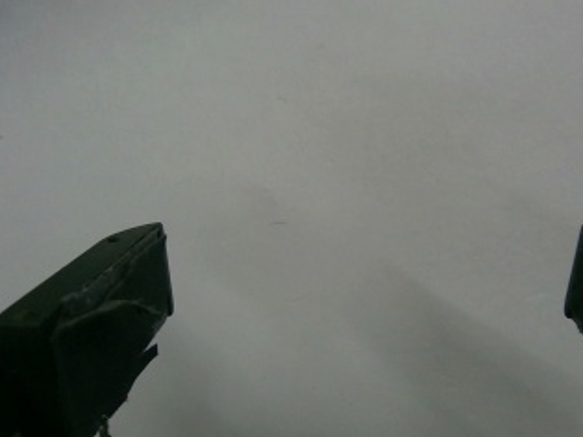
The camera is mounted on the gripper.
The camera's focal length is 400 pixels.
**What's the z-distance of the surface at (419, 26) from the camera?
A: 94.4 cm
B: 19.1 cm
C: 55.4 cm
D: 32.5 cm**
B: 19.1 cm

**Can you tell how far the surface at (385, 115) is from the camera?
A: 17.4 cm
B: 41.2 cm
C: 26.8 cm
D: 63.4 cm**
A: 17.4 cm

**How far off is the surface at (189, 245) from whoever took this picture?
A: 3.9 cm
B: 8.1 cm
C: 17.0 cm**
C: 17.0 cm

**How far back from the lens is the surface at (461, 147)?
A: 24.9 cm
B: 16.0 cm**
B: 16.0 cm

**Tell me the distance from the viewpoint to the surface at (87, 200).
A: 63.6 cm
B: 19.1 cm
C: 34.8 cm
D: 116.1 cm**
B: 19.1 cm

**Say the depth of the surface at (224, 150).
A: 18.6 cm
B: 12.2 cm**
A: 18.6 cm

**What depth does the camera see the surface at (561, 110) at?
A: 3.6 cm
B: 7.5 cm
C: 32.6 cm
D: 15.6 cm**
D: 15.6 cm

